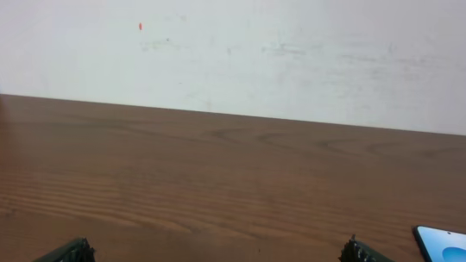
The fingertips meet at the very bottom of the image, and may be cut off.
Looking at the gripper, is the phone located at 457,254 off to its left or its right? Right.
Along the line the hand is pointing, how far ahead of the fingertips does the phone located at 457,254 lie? About 15.6 centimeters.
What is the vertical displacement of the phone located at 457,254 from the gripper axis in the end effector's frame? 16.0 centimeters down.
